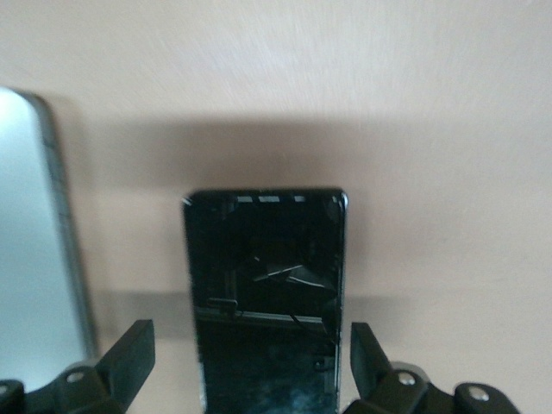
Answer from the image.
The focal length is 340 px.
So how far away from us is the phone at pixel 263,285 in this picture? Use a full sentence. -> The phone at pixel 263,285 is at a depth of 14.8 cm.
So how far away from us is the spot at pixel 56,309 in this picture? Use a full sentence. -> The spot at pixel 56,309 is at a depth of 16.1 cm.
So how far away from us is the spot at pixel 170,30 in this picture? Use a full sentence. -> The spot at pixel 170,30 is at a depth of 13.1 cm.
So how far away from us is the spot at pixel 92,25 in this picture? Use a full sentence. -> The spot at pixel 92,25 is at a depth of 13.1 cm.
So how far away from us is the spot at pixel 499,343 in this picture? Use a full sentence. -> The spot at pixel 499,343 is at a depth of 17.0 cm.
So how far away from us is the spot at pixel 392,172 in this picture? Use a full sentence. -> The spot at pixel 392,172 is at a depth of 14.5 cm.
